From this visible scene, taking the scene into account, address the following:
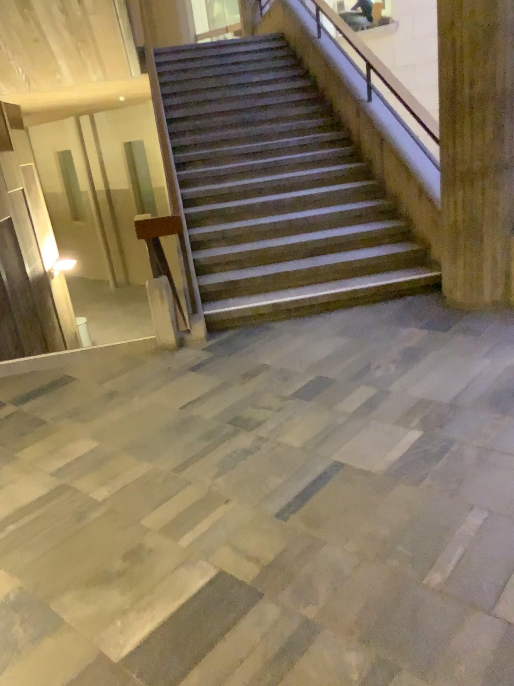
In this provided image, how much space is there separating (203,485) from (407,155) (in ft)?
12.0

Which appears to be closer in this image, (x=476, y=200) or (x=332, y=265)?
(x=476, y=200)

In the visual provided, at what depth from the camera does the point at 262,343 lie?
4039mm

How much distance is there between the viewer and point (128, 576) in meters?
1.99

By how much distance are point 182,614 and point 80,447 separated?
1.35 m

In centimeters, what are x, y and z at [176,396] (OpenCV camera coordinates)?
(-47, 36, 336)

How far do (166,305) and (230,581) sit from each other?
8.30 ft

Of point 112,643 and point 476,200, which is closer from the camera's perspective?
point 112,643

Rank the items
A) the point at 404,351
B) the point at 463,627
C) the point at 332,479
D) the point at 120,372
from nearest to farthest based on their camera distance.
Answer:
the point at 463,627 < the point at 332,479 < the point at 404,351 < the point at 120,372

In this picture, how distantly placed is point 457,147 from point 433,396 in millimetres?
1780

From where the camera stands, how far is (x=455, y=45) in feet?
11.7

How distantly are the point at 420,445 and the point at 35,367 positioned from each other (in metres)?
2.90

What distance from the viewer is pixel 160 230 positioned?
396 cm

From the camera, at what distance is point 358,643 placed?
162 cm

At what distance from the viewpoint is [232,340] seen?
4.17 m

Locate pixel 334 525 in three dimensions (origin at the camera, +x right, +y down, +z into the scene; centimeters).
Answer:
(29, 71, 211)

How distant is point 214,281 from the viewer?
4.69 meters

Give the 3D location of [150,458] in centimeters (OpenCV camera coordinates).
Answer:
(-51, 59, 273)

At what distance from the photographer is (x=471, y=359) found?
10.9 feet

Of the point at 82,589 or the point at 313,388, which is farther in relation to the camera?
the point at 313,388

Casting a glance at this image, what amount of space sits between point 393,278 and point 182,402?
2191 millimetres

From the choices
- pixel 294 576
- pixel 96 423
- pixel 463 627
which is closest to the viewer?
pixel 463 627

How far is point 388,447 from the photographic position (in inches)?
101
